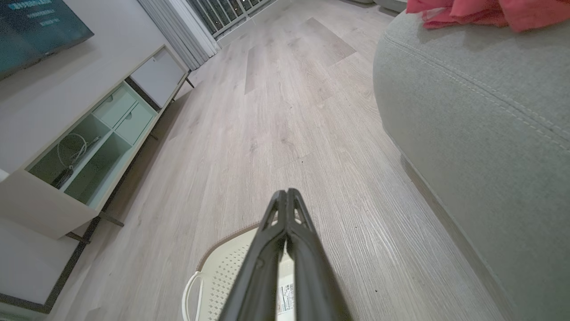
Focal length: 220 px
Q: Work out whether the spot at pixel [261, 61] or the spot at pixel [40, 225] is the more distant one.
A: The spot at pixel [261, 61] lies farther out.
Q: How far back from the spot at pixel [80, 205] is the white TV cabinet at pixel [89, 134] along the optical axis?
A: Something like 34.2 cm.
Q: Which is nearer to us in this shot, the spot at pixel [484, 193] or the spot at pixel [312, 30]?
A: Looks like the spot at pixel [484, 193].
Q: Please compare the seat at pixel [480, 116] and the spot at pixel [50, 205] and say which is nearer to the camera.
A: It's the seat at pixel [480, 116].
